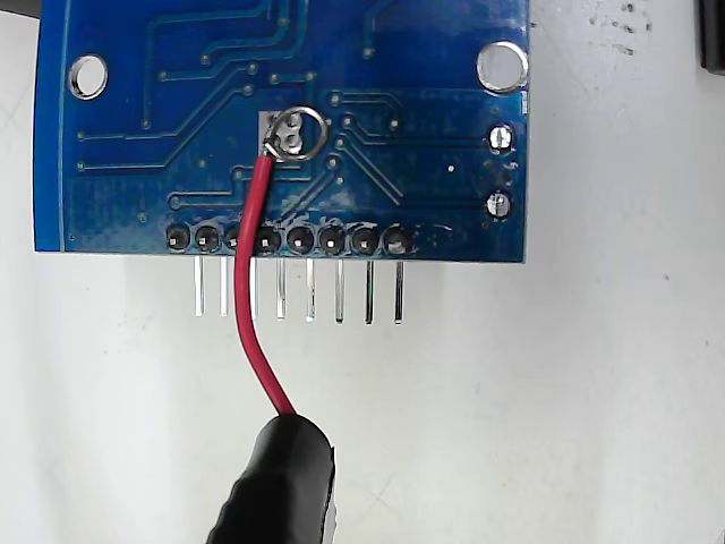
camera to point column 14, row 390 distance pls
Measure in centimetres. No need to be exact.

It's 22 cm away.

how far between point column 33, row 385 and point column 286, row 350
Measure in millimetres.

Approximately 86 mm.

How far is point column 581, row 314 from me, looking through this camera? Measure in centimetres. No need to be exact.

Maybe 21 cm.

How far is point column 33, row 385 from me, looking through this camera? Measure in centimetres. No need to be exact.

The depth is 22 cm.

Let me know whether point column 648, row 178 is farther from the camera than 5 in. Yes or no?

Yes

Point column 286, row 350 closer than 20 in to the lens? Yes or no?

Yes

